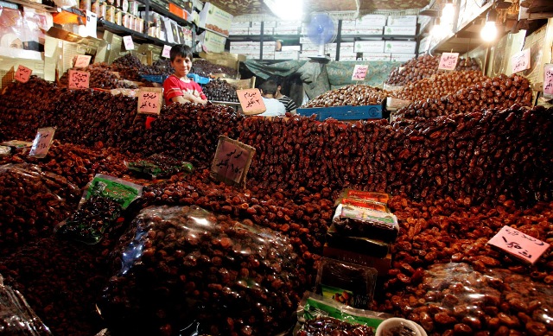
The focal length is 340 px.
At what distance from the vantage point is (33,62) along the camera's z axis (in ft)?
17.5

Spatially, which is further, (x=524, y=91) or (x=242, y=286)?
(x=524, y=91)

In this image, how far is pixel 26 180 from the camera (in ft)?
7.77

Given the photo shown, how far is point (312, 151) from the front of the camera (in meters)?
2.47

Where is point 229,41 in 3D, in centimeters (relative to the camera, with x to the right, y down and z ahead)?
(-162, -436, 1157)

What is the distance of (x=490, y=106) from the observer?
3.46 metres

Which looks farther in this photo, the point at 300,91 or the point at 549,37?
the point at 300,91

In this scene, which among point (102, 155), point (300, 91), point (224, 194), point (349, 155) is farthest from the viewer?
point (300, 91)

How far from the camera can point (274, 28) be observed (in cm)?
1061

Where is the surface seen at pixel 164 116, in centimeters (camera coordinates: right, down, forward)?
(-102, -47, 307)

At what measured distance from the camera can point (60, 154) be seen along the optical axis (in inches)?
111

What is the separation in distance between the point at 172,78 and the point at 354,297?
3401 mm

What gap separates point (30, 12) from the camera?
5453mm

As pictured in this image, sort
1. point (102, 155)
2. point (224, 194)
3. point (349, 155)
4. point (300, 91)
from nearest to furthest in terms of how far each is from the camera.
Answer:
point (224, 194)
point (349, 155)
point (102, 155)
point (300, 91)

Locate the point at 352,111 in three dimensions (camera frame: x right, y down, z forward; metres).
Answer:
(0.91, -0.67, 4.03)

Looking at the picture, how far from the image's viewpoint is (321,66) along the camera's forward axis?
909cm

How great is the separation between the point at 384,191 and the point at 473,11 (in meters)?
3.01

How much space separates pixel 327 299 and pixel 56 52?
6.14m

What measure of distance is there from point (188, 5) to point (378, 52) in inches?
216

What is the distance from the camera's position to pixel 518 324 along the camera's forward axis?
3.92ft

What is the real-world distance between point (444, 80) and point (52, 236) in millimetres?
4705

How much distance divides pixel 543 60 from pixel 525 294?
2.79 meters

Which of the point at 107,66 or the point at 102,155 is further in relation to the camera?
the point at 107,66
